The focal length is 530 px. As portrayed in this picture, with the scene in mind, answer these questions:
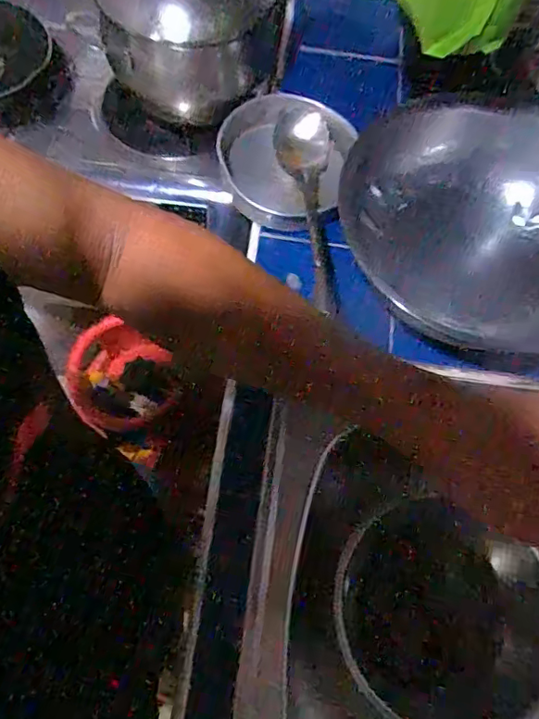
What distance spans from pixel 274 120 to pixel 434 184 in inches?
10.12

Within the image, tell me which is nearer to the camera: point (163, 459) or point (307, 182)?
point (163, 459)

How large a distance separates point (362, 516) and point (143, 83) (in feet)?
2.153

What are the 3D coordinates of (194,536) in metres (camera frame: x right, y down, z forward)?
(-0.075, 0.179, 0.531)

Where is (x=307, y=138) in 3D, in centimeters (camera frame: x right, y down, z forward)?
(5.7, -33.0, 78.7)

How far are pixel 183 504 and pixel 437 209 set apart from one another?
0.586 meters

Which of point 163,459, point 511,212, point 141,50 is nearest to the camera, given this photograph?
point 163,459

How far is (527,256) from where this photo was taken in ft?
2.593

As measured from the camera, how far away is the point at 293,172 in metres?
0.795

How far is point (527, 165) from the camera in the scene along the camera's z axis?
72.8cm

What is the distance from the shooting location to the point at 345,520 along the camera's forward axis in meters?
0.674

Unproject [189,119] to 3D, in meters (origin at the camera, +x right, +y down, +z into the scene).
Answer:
(-0.119, -0.355, 0.780)

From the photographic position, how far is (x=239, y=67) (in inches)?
28.13

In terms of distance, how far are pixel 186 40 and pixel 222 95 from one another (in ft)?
0.319

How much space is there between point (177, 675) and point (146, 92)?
72.9 centimetres

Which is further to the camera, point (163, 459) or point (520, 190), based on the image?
point (520, 190)

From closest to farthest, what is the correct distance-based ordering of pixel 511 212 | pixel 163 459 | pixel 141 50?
pixel 163 459
pixel 141 50
pixel 511 212

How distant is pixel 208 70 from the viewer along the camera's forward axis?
71.0 cm

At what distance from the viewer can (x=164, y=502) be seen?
0.491 m

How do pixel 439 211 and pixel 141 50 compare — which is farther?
pixel 439 211

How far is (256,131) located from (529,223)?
1.379ft

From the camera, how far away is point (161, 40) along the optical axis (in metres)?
0.668

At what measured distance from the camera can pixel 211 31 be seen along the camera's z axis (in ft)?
2.164
